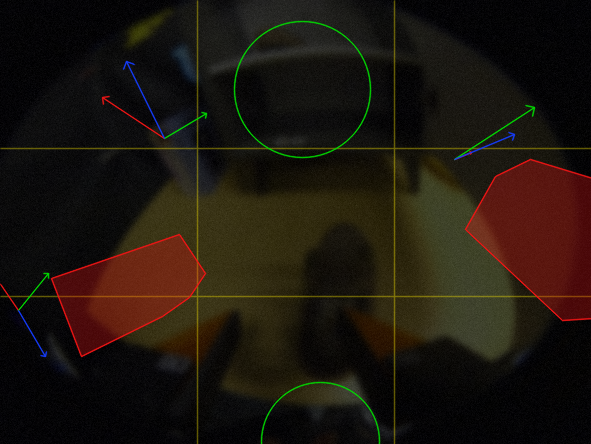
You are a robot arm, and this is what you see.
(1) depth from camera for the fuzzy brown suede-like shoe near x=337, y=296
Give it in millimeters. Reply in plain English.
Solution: Close to 226 millimeters.
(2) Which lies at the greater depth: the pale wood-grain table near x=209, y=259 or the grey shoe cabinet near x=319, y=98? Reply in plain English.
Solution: The grey shoe cabinet is farther.
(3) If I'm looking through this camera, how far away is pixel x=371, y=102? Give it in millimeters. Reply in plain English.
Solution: Around 464 millimeters.
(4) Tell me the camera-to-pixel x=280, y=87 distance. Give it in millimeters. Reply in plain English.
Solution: The camera is 459 millimeters from pixel x=280, y=87.
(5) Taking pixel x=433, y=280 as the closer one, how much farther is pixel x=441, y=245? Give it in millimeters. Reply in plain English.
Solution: 42 millimeters.
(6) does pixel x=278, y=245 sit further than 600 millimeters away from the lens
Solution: No
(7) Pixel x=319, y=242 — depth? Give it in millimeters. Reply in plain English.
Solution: That's 322 millimeters.
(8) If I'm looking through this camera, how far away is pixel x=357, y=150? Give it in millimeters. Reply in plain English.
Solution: It's about 310 millimeters away.
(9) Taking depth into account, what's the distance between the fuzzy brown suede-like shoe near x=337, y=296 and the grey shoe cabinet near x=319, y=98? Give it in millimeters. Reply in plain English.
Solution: It's about 576 millimeters.
